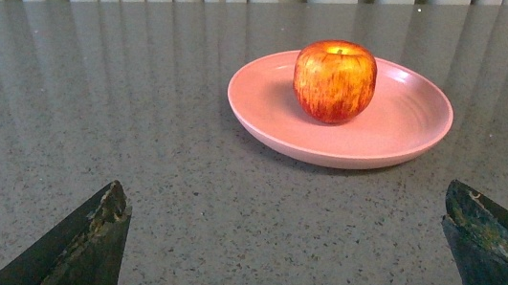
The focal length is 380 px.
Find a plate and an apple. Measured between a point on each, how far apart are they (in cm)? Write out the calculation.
Plate: at (408, 117), depth ≈ 34.5 cm
Apple: at (335, 71), depth ≈ 30.2 cm
Offset in the image plane ≈ 8.5 cm
Depth offset = 34.5 − 30.2 = 4.3 cm
Total distance = √(offset in the image plane² + depth offset²) = √(8.5² + 4.3²) = 9.5 cm
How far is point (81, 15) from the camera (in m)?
0.636
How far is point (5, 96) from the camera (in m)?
0.392
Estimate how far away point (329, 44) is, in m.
0.333
